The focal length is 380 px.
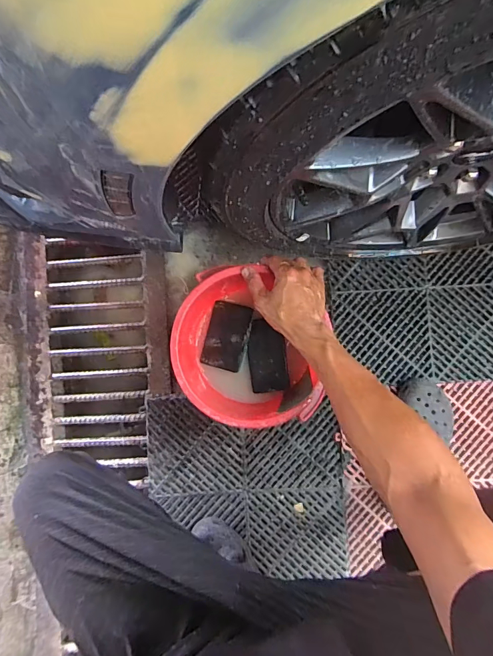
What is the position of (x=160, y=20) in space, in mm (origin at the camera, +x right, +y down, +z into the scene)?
(-41, -145, 178)

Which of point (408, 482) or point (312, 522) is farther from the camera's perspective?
point (312, 522)

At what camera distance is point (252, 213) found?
1.550 ft

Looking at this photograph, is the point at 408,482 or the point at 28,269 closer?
the point at 408,482

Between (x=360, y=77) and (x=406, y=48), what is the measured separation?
3.1 cm

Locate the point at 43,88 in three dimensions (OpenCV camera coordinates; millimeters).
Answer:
(-124, -146, 231)

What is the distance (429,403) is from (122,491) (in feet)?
1.888

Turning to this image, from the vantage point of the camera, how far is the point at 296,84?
0.270 m

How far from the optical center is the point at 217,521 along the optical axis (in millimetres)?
784

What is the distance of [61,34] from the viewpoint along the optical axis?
0.626 feet

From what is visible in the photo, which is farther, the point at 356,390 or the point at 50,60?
the point at 356,390

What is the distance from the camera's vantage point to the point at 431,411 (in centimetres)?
73.7

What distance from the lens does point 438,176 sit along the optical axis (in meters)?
0.518

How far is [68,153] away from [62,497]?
0.457 m

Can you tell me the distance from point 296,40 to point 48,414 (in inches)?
34.02

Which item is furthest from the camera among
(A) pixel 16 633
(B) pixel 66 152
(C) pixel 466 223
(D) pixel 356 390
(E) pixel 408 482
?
(A) pixel 16 633

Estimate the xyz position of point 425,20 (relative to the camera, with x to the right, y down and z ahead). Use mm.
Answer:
(103, -177, 218)

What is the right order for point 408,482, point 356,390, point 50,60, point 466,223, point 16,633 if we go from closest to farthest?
point 50,60, point 408,482, point 356,390, point 466,223, point 16,633

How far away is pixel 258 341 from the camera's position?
2.236ft

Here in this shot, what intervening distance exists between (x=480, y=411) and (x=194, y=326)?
2.026ft

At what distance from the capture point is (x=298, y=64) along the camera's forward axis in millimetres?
257

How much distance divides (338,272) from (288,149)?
496mm

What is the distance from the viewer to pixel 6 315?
84.5 cm
